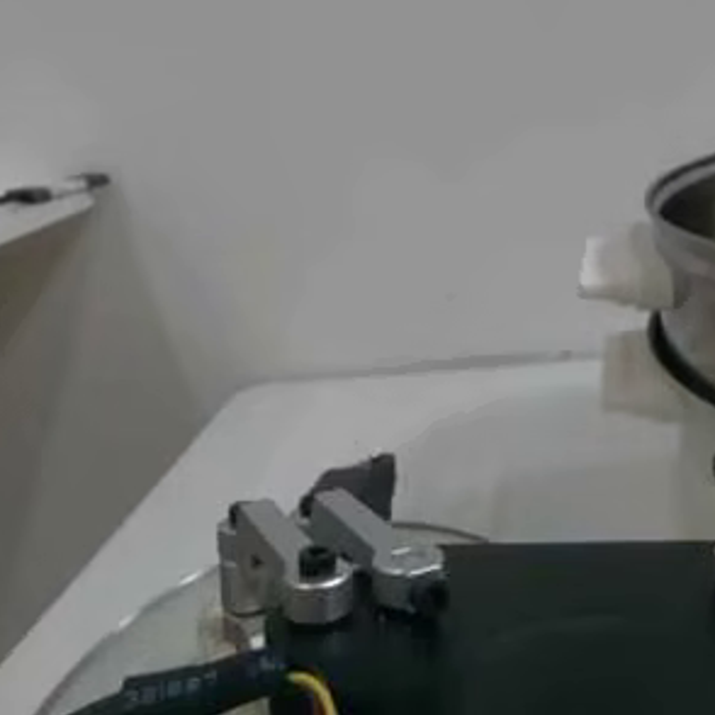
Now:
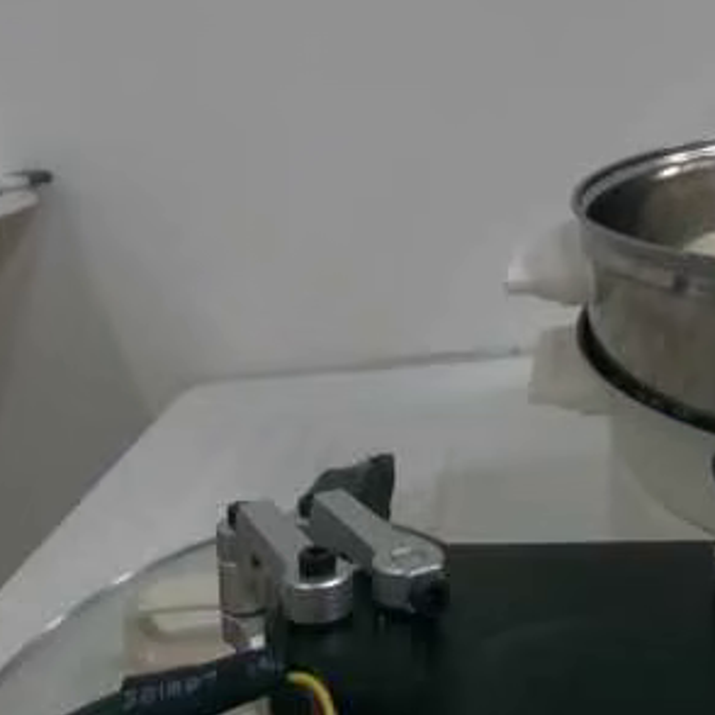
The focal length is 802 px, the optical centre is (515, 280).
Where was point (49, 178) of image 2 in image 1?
[106, 181]
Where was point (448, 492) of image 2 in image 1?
[511, 495]
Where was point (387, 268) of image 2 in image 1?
[440, 271]
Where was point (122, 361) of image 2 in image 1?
[176, 362]
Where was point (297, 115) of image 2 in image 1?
[351, 117]
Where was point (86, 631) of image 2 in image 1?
[152, 632]
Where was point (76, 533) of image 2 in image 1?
[138, 534]
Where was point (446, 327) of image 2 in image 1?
[498, 329]
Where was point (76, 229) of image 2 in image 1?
[132, 232]
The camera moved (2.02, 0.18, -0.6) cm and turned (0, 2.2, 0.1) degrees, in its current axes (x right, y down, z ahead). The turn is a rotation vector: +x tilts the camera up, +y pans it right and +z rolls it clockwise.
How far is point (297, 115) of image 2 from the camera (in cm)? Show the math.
Match in image 1: (351, 117)
Lens distortion: small
Corrected for the turn = (351, 117) rotated by (0, -2.2, -0.1) degrees = (318, 116)
Disparity in x = 318 − 297 = 21 px
Pixels from centre = 318 − 515 = -197 px
Depth = (focal length × move right − pixels from centre × move ahead) / disparity = (802 × 2.02 − (-197) × (-0.6)) / 21 = (1620.04 − 118.2) / 21 = 1501.84 / 21 = 71.5 cm
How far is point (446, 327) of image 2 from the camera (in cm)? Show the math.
Match in image 1: (498, 329)
Lens distortion: small
Corrected for the turn = (498, 329) rotated by (0, -2.2, -0.1) degrees = (467, 329)
Disparity in x = 467 − 446 = 21 px
Pixels from centre = 467 − 515 = -48 px
Depth = (focal length × move right − pixels from centre × move ahead) / disparity = (802 × 2.02 − (-48) × (-0.6)) / 21 = (1620.04 − 28.8) / 21 = 1591.24 / 21 = 75.8 cm
